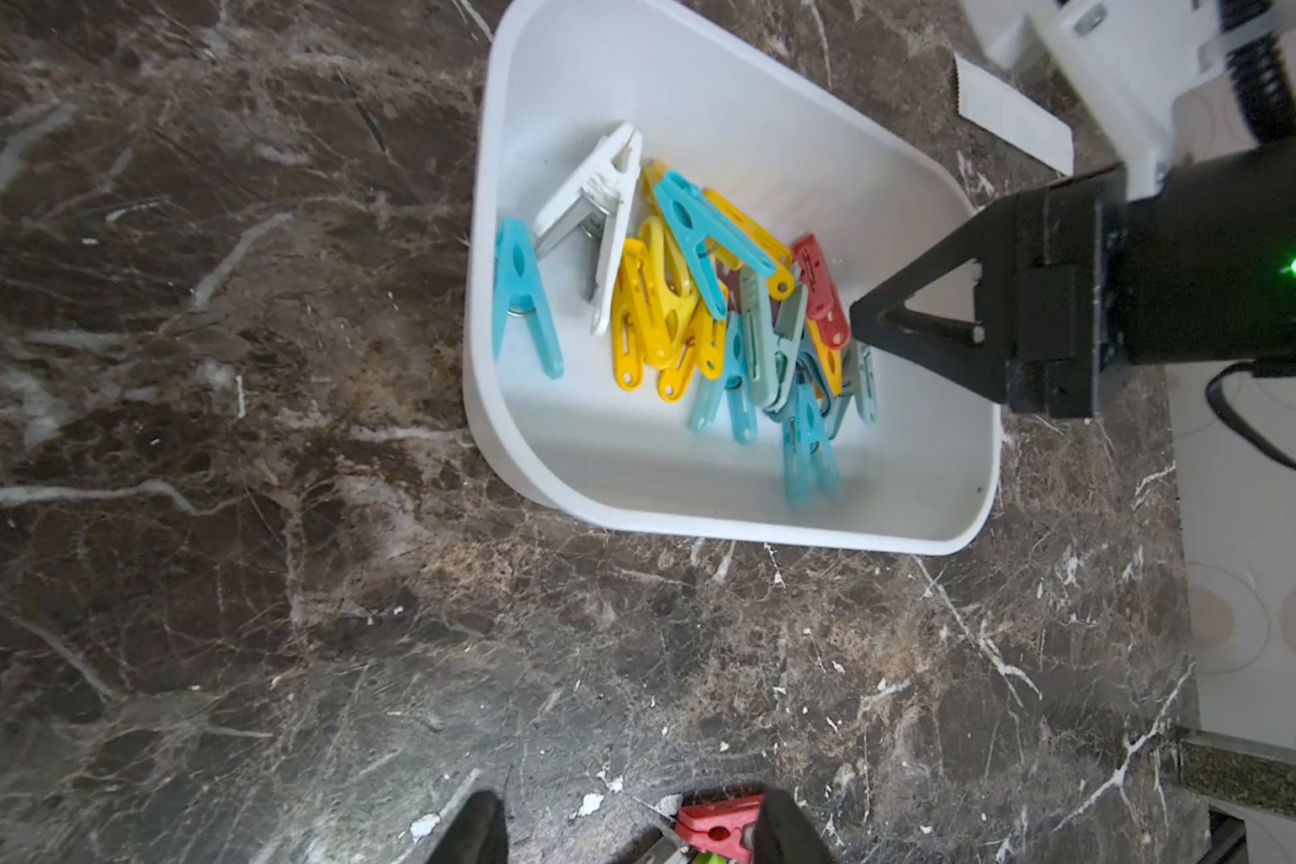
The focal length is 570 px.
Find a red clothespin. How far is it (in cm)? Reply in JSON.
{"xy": [829, 313], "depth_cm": 28.1}
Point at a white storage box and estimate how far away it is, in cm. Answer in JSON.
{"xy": [598, 450], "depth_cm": 23.2}
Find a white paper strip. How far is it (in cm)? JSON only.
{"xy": [997, 107], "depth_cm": 40.1}
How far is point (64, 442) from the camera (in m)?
0.156
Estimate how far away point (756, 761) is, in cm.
26.5
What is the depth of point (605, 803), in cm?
22.7
